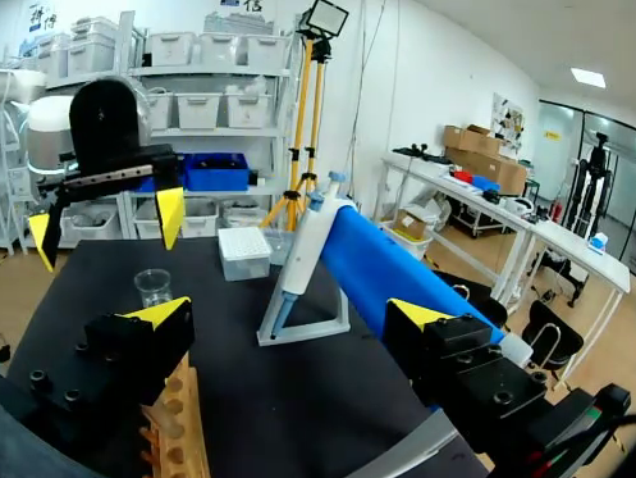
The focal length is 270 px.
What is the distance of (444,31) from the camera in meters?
2.305

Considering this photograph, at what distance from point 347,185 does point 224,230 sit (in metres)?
2.219

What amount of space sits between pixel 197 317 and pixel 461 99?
371.6 cm

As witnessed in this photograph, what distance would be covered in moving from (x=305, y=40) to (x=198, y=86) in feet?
3.025

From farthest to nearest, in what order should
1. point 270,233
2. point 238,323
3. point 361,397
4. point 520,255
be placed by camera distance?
point 520,255, point 270,233, point 238,323, point 361,397

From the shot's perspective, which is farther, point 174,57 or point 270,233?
point 174,57

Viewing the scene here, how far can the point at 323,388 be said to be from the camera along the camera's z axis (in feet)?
1.195

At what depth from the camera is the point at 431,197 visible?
9.877 ft

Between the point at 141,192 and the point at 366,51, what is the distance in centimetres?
235.9

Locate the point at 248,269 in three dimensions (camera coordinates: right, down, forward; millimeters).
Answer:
(-148, 68, 572)

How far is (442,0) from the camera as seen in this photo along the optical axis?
1.837m

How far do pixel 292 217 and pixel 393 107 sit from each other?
1.687m

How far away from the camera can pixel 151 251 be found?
1.978ft

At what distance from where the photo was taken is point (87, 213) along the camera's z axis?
1539 millimetres

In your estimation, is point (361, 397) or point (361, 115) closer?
point (361, 397)

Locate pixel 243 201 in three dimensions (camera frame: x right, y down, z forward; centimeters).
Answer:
(-64.8, -32.1, 228.7)

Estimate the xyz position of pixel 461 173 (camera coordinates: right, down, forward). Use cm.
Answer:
(113.7, -47.4, 186.5)

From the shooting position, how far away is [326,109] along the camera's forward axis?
89.71 inches

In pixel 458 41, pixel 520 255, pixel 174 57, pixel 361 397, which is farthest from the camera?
pixel 458 41

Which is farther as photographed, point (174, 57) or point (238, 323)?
point (174, 57)

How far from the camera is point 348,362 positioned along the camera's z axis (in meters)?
0.417

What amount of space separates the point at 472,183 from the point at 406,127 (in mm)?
1262

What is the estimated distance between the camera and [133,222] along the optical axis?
160.5 centimetres
